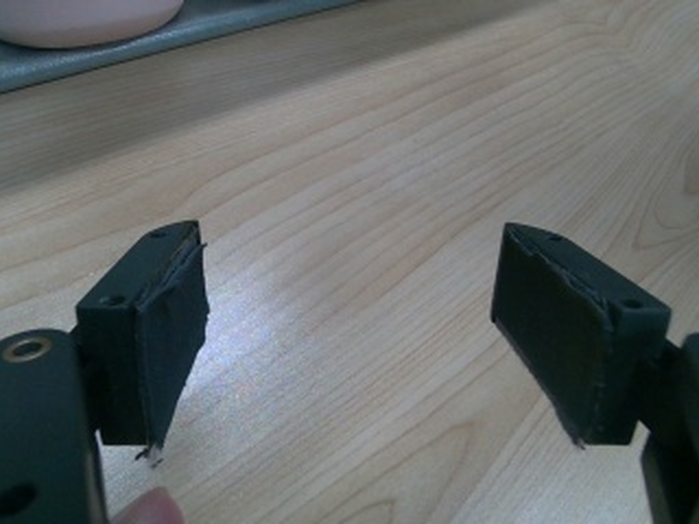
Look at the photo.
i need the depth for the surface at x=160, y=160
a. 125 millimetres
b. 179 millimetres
b
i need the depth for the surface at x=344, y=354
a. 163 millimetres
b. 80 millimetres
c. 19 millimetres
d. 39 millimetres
a
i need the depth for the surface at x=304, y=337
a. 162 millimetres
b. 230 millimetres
a
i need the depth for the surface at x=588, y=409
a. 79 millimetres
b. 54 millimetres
a
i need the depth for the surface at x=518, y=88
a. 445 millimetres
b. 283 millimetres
b
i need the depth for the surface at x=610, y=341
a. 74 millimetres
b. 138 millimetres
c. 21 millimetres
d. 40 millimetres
a
